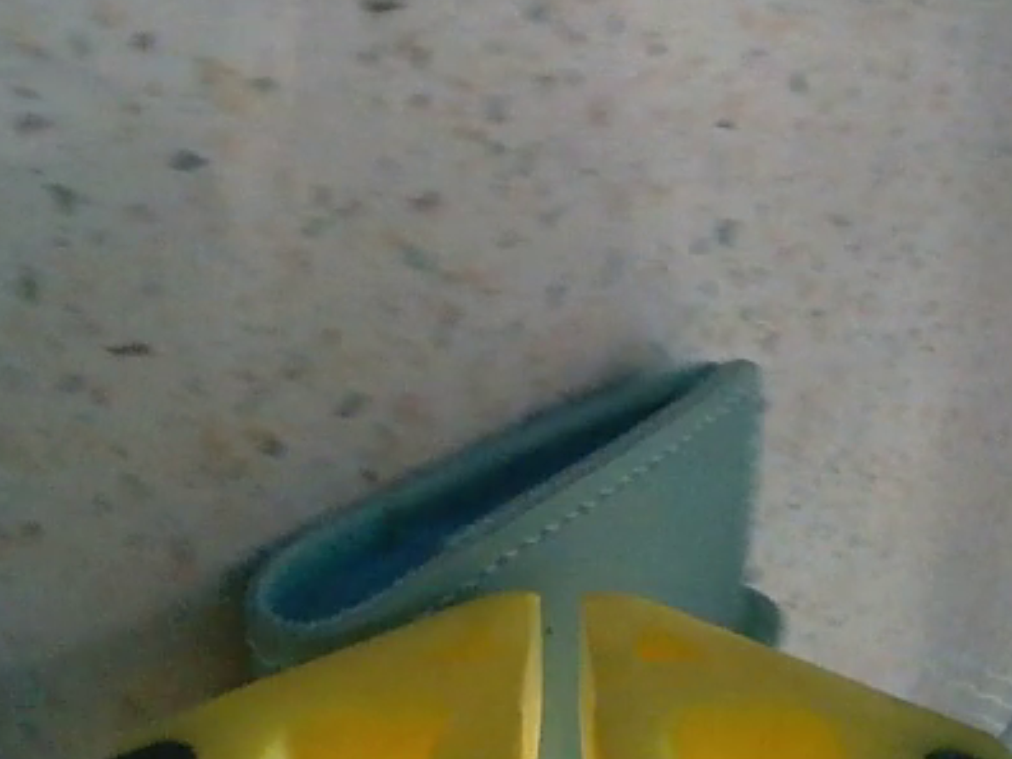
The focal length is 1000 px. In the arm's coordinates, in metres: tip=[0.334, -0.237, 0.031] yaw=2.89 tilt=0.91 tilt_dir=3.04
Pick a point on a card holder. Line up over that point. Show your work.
Card holder: at (572, 500)
Going straight down, the gripper lands at: (430, 571)
Error right in the image: about 0.009 m
Error up in the image: about 0.010 m
Image right, in the arm's axes = (cos(yaw), sin(yaw)) = (cos(2.89), sin(2.89)) = (-0.969, 0.249)
Image up, in the arm's axes = (-sin(yaw), cos(yaw)) = (-0.249, -0.969)
Move = error right * image right + error up * image up = 0.009 * (-0.969, 0.249) + 0.010 * (-0.249, -0.969) = (-0.011, -0.007) m
Goal = tip + move = (0.334, -0.237) + (-0.011, -0.007) = (0.323, -0.244) m
Length of the move = sqrt((-0.011)^2 + (-0.007)^2) = 0.013 m
Lined up to begin with (within 0.02 m)? 0.013 < 0.02, so yes
